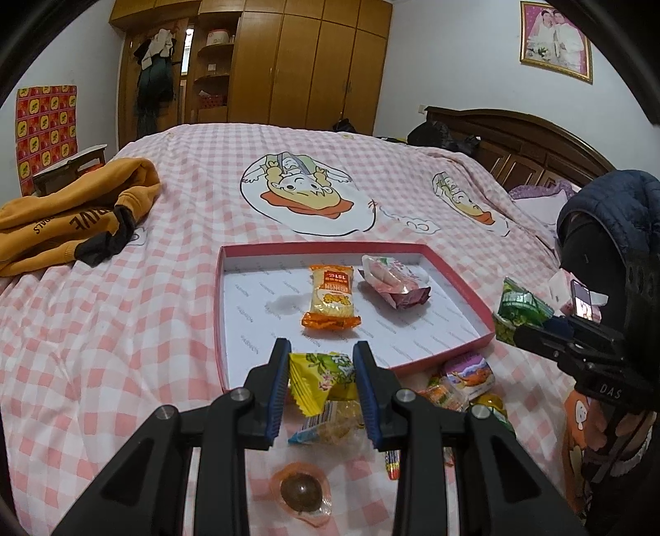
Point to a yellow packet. (319, 379)
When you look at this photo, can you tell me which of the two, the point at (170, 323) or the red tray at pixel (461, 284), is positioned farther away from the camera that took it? The red tray at pixel (461, 284).
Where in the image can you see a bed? (164, 297)
